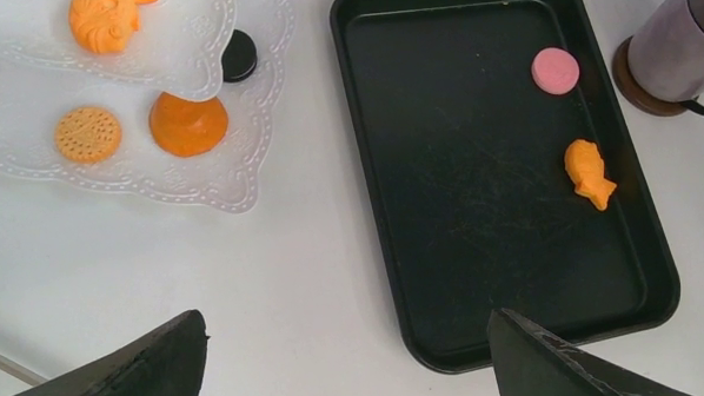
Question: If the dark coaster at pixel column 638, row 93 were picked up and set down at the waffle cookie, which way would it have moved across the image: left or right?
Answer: Left

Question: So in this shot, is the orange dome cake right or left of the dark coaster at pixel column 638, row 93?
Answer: Left

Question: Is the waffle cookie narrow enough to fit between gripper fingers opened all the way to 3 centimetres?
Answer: No

